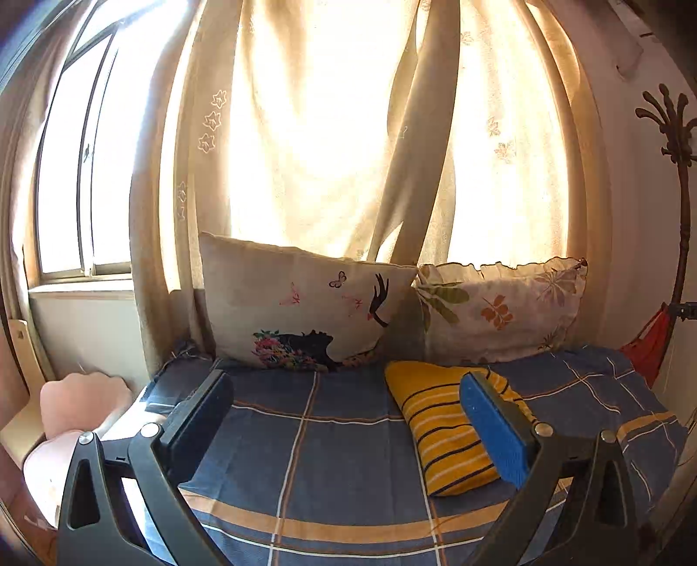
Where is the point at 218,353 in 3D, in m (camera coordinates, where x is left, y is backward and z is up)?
(0.295, -0.551, -0.140)

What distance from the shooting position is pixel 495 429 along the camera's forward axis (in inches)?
2.93

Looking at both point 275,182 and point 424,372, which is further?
point 275,182

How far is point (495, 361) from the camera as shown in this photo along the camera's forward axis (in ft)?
1.833

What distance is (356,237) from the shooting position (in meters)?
0.561

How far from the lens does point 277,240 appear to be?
53.2 centimetres

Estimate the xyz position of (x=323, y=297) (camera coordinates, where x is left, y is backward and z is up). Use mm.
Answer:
(39, -437, -8)

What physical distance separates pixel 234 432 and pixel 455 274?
1.649ft

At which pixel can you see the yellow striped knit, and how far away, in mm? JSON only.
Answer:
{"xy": [444, 428], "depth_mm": 318}

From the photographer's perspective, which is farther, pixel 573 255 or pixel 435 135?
pixel 573 255

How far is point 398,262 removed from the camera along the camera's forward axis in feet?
1.749

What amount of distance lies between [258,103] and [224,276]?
0.371 metres

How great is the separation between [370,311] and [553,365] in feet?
1.639

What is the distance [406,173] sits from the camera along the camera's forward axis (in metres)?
0.464

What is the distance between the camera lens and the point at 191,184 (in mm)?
469

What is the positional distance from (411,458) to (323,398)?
0.656ft

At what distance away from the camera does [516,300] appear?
500 mm

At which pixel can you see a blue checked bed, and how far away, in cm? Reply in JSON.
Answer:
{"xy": [330, 456], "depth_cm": 33.7}
